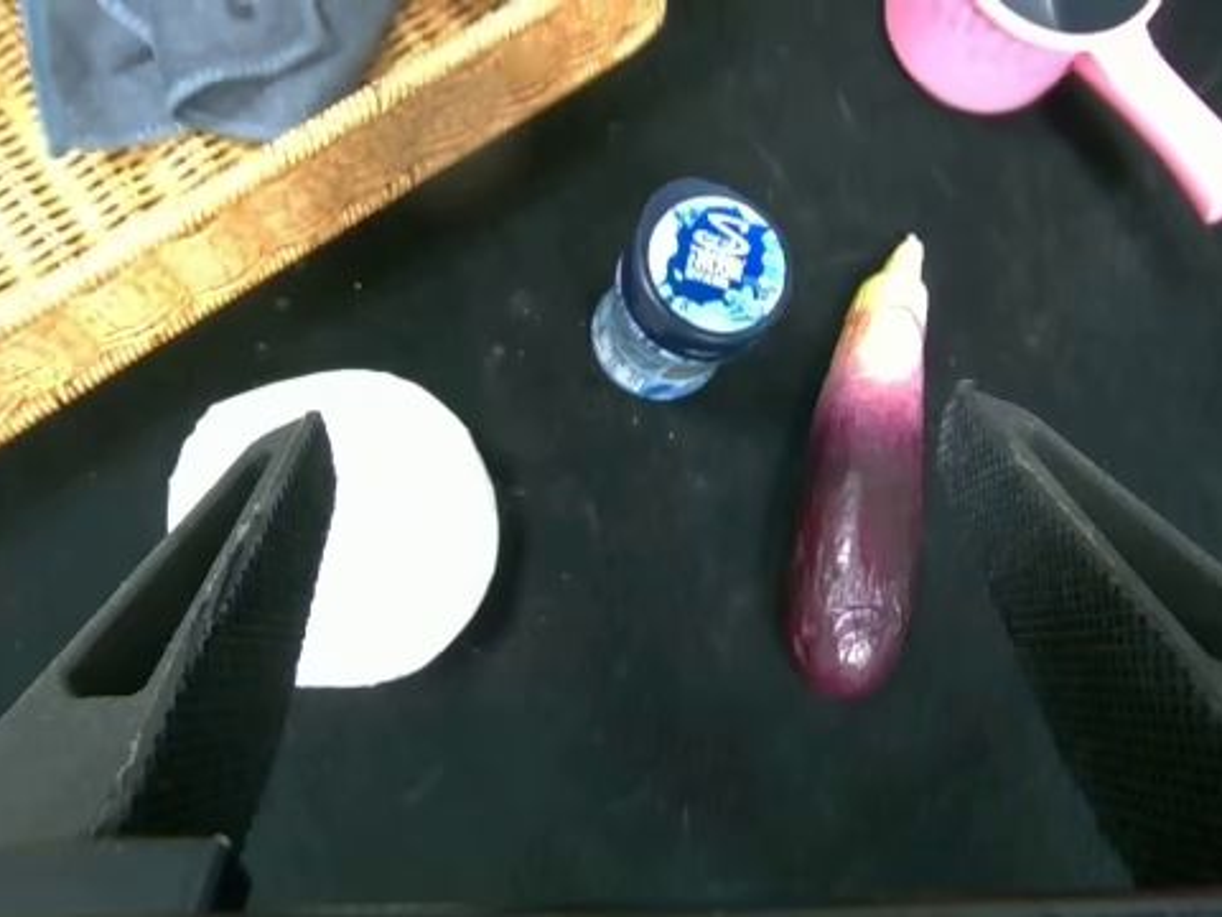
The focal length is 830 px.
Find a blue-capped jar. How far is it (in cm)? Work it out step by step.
Position in the image: (691, 306)
Endpoints: (619, 262), (764, 331)
Size in the image = √((764 − 619)² + (331 − 262)²) = 161 px
Actual size ≈ 4.5 cm
Distance = focal length × actual size ÷ size in the image = 830 × 4.5 ÷ 161 = 23.2 cm
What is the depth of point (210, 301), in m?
0.282
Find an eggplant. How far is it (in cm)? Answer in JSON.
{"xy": [866, 454], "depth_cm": 27.0}
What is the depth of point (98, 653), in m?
0.076
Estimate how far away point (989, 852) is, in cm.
29.1
